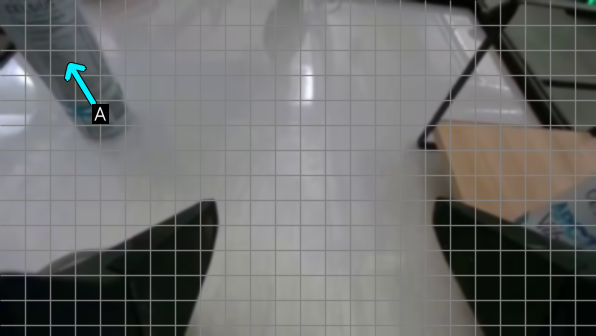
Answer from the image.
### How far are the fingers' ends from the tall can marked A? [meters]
0.272 m

